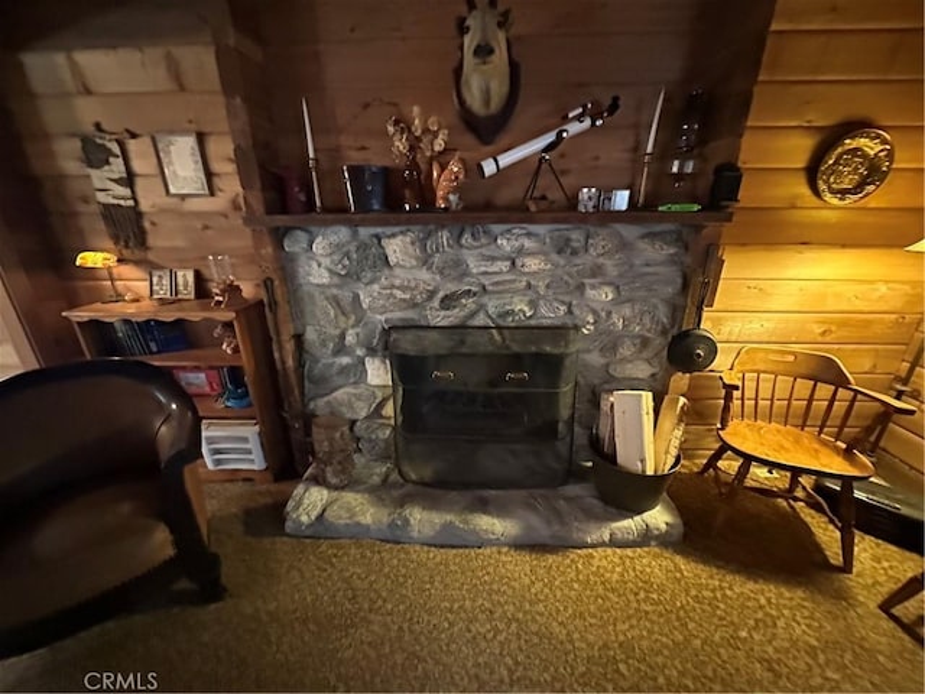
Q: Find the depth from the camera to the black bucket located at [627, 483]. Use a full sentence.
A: The black bucket located at [627, 483] sits 2.22 meters from the camera.
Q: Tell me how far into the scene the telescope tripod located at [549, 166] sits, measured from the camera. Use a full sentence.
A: As far as I can tell, the telescope tripod located at [549, 166] is 2.24 meters from the camera.
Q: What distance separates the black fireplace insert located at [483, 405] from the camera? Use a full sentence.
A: The scene depth at the black fireplace insert located at [483, 405] is 2.41 meters.
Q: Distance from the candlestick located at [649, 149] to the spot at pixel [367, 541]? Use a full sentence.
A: distance from the spot at pixel [367, 541] to the candlestick located at [649, 149] is roughly 2.24 meters
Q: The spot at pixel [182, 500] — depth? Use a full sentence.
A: The distance from the camera to the spot at pixel [182, 500] is 1.76 meters.
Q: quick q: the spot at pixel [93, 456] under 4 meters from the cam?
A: Yes
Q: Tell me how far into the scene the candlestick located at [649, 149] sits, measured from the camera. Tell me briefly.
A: The candlestick located at [649, 149] sits 2.09 meters from the camera.
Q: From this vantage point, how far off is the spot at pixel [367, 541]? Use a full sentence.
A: Along the camera's viewing axis, the spot at pixel [367, 541] is 2.26 meters out.
